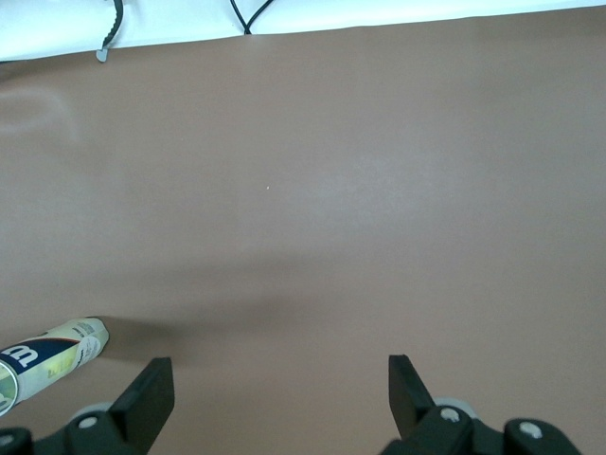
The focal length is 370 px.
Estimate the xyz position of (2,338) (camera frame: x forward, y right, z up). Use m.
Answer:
(0.653, -0.544, -0.197)

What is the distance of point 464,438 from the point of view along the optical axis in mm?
95

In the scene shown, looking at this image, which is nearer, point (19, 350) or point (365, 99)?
point (19, 350)

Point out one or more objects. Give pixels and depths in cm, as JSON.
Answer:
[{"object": "tennis ball can", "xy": [48, 357], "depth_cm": 49.7}]

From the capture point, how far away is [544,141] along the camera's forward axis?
2.017 feet

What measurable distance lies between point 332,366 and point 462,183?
38.5 cm

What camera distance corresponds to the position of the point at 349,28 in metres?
0.62

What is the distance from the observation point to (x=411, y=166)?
2.045ft

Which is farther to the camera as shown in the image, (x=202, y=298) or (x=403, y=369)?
(x=202, y=298)

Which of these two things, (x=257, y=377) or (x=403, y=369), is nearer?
(x=403, y=369)

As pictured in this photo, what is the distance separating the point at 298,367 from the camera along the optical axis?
2.094 ft

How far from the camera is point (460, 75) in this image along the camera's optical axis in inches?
24.28

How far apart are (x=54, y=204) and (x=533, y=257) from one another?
2.758ft

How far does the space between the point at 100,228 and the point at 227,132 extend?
0.28 meters

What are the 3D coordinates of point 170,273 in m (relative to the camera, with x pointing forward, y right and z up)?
(0.641, -0.236, -0.078)

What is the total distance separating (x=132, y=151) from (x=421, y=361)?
0.62m

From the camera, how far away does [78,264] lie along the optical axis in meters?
0.65

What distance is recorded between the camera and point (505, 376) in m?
0.63
